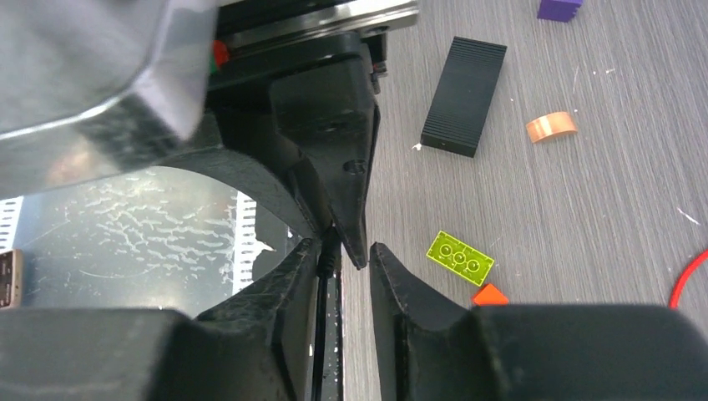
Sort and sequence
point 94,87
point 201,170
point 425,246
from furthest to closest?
point 425,246
point 201,170
point 94,87

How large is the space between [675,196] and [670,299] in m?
0.110

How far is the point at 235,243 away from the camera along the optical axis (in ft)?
1.471

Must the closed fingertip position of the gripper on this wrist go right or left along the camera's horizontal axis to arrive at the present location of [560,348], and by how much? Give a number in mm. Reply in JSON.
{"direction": "right", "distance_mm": 22}

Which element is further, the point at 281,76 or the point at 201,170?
the point at 201,170

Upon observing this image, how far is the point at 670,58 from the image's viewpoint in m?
0.421

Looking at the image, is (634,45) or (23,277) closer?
(634,45)

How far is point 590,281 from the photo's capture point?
1.233 feet

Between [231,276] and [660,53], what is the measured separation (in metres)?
0.579

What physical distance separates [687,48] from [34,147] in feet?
1.980

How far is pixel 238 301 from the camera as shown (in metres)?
0.084

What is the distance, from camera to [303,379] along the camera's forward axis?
0.107 meters

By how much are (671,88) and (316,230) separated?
489 mm

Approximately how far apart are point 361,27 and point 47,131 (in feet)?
0.219

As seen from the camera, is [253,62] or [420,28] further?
[420,28]

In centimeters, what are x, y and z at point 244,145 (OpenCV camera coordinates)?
(-2.9, -1.6, 9.9)

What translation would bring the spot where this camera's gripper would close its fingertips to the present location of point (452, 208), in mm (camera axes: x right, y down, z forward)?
(123, -14, 270)

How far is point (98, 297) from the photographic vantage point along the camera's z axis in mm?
460

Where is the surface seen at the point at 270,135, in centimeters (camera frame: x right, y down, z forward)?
(-2.5, -2.2, 11.3)

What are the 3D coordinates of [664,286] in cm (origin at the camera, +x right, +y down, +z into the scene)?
(32.1, 8.3, 36.4)

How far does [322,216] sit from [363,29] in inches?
3.21

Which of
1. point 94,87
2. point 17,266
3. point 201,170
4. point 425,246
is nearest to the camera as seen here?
point 94,87

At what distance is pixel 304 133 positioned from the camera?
0.091 m

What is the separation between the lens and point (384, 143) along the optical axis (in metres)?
0.454

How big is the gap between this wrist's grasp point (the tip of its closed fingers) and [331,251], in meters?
0.009

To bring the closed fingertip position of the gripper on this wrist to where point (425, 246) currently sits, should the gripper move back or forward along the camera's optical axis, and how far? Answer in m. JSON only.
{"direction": "forward", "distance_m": 0.264}

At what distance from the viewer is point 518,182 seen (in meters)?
0.414
